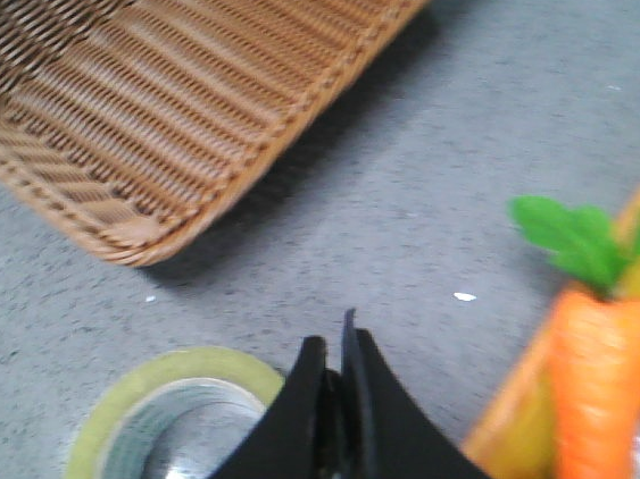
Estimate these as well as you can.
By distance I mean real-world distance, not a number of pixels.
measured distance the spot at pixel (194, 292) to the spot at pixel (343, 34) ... 209 millimetres
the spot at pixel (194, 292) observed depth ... 332 millimetres
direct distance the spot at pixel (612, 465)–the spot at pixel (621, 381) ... 33 millimetres
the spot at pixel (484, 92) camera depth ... 388 millimetres
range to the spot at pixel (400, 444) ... 75 millimetres
